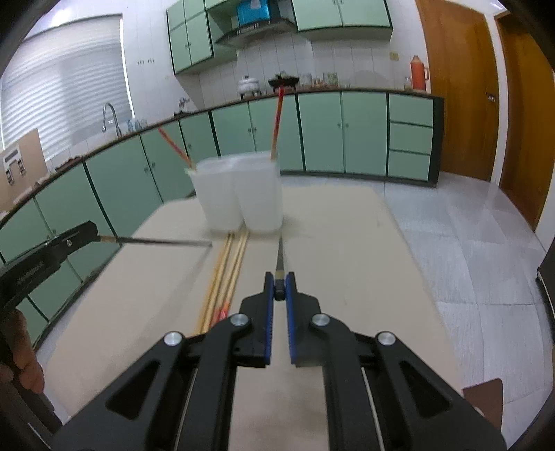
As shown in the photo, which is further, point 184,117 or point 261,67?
point 261,67

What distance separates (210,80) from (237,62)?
0.466 meters

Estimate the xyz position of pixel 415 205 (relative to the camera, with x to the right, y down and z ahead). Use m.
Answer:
(0.942, -0.148, 1.251)

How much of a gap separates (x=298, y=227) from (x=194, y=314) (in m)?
0.218

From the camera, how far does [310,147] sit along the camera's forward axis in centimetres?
170.6

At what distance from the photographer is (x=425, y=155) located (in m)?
1.304

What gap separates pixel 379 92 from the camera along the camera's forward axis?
1.199 metres

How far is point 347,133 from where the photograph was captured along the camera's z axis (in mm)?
1502

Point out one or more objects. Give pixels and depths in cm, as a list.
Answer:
- beige bench [347,243]: 31.2 cm

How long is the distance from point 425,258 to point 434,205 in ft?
2.012

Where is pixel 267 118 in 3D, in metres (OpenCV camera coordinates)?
(-0.106, -0.950, 1.695)

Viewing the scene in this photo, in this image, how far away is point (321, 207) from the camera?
409 mm

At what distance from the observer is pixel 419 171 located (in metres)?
1.398

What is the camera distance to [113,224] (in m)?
1.172

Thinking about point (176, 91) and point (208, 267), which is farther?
point (176, 91)

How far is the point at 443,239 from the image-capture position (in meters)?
0.942

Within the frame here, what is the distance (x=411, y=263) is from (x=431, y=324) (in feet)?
0.331

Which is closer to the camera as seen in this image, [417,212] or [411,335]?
[411,335]
